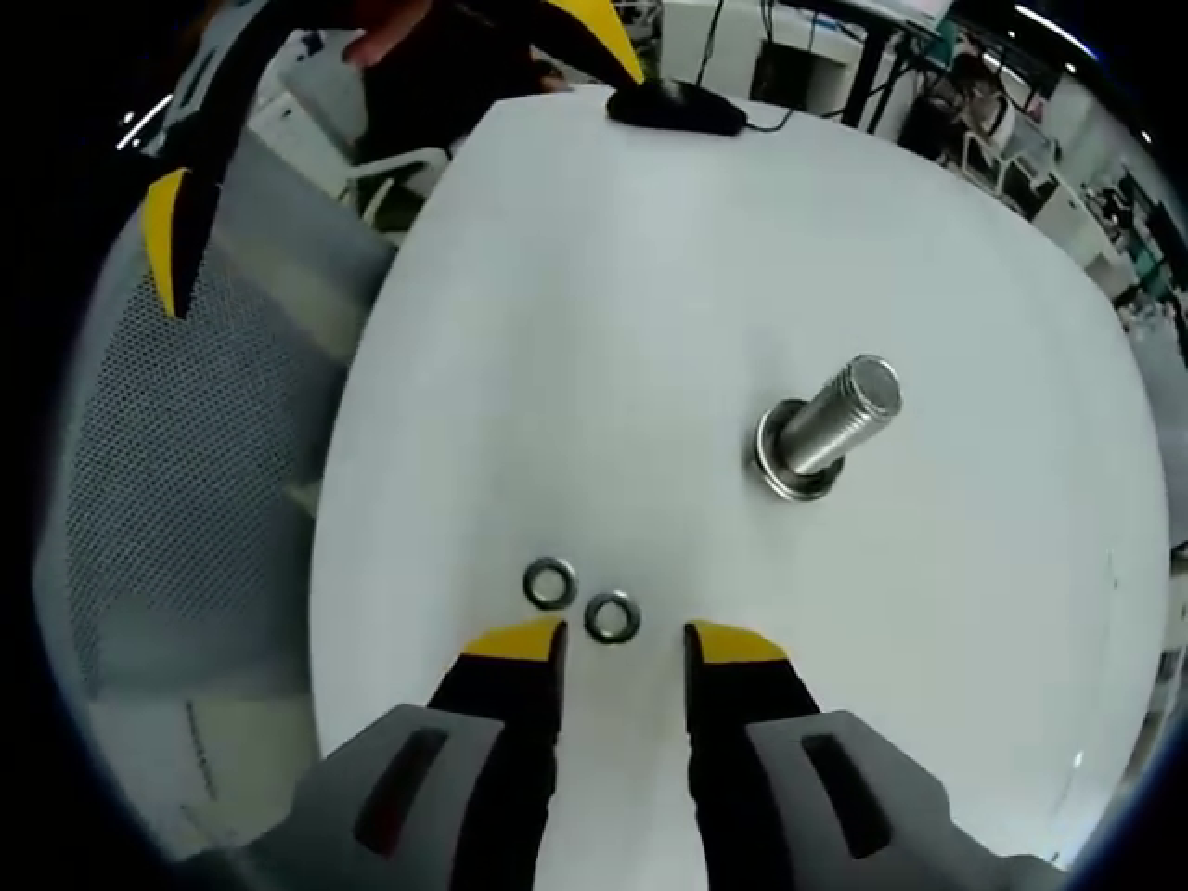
Give your best guess for how wide the small washer @ (620, 602) is. (Unit: centimeters) Format: JSON
Answer: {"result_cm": 1.9}
How much distance lies between the large bolt @ (802, 437) and the small washer @ (620, 602), point to point, in centimeters? Format: JSON
Answer: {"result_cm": 8.2}
